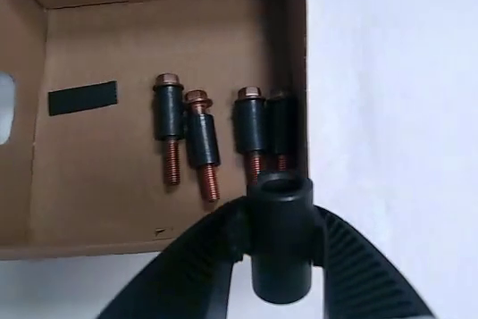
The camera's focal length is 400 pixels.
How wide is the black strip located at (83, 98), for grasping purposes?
1.7 cm.
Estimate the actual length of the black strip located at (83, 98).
4.7 cm.
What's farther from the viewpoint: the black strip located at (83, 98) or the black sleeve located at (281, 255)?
The black strip.
